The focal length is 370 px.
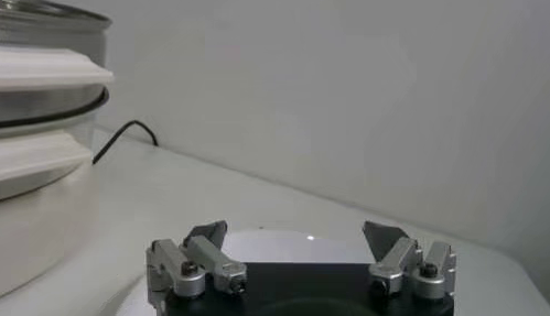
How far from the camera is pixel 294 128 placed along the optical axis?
0.597m

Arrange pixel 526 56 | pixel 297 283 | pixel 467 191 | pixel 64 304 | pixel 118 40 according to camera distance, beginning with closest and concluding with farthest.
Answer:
pixel 297 283 < pixel 64 304 < pixel 526 56 < pixel 467 191 < pixel 118 40

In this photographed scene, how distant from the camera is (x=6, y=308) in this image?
284 millimetres

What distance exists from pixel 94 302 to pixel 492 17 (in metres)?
0.562

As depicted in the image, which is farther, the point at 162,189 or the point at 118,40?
the point at 118,40

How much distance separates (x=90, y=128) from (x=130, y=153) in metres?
0.308

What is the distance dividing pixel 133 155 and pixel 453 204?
51.9 cm

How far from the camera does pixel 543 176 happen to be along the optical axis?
0.511 meters

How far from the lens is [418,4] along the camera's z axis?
0.496 metres

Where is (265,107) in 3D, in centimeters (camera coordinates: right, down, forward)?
(-1.6, -8.4, 60.2)

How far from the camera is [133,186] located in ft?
1.688

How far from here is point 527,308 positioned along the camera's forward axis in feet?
1.402

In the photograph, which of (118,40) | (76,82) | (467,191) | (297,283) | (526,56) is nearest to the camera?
(297,283)

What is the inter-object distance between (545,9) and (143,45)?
604 millimetres

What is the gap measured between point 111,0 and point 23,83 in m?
0.512

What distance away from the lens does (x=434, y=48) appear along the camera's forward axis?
505mm

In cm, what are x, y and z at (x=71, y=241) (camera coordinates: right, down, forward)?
(-19.0, 7.8, 34.3)

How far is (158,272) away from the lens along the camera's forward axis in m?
0.169

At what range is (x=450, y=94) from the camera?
0.516 m

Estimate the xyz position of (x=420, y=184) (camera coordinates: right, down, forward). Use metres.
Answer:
(0.226, 0.041, 0.564)

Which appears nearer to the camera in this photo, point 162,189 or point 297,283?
point 297,283

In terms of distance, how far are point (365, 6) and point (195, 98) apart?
31.4 cm
